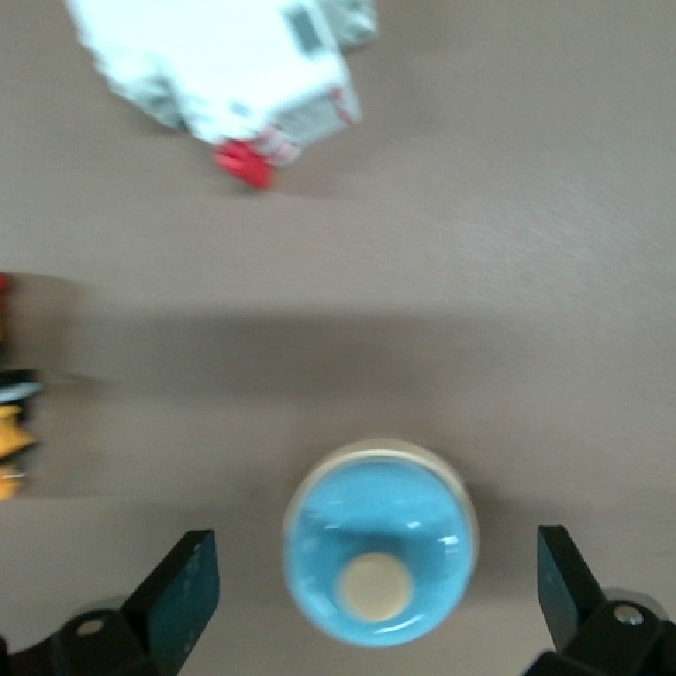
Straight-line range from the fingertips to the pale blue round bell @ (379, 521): 5 millimeters.
